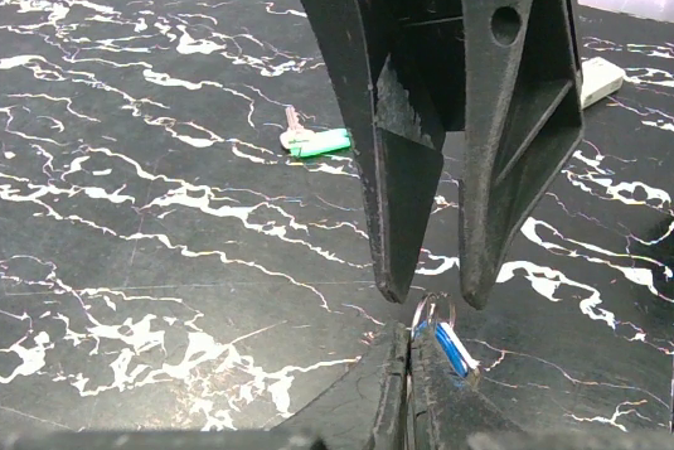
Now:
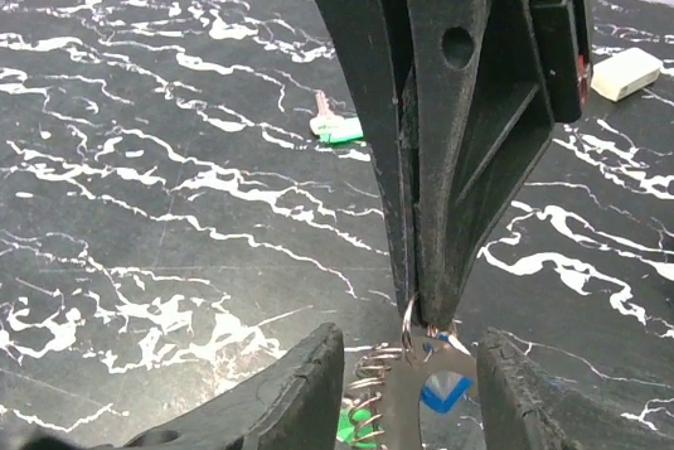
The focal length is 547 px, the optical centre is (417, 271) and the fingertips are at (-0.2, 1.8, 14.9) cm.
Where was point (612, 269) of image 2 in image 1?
[581, 275]
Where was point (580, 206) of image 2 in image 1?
[548, 213]
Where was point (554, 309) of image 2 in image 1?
[526, 316]
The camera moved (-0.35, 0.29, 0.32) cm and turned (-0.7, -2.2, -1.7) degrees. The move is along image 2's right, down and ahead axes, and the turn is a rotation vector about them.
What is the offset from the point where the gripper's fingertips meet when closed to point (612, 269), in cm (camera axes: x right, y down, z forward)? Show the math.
Match in image 1: (581, 275)
Lens distortion: small
Without the rotation = (581, 275) rotated by (0.7, 2.2, 1.7) degrees = (604, 274)
Disparity in x = 604 - 612 = -8 px, too small to triangulate
Depth: about 32.5 cm
Right of the camera = (x - centre x) * depth / focal length = (612 - 417) * 32.5 / 547 = 11.6 cm
Down from the camera = (y - centre y) * depth / focal length = (269 - 271) * 32.5 / 547 = -0.1 cm
From the fingertips = (right, down, depth) - fingertips = (11.6, -0.1, 32.5) - (-0.2, 1.8, 14.9) = (11.8, -1.9, 17.6) cm
Between the fingers? no
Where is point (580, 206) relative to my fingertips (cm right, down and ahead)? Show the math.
Match in image 1: (548, 213)
Lens distortion: small
Without the rotation = (548, 213) rotated by (0.7, 2.2, 1.7) degrees = (572, 210)
Disparity in x = 572 - 580 = -8 px, too small to triangulate
Depth: about 35.6 cm
Right of the camera = (x - centre x) * depth / focal length = (580 - 417) * 35.6 / 547 = 10.6 cm
Down from the camera = (y - centre y) * depth / focal length = (206 - 271) * 35.6 / 547 = -4.2 cm
From the fingertips = (right, down, depth) - fingertips = (10.6, -4.2, 35.6) - (-0.2, 1.8, 14.9) = (10.8, -6.0, 20.7) cm
Between the fingers? no
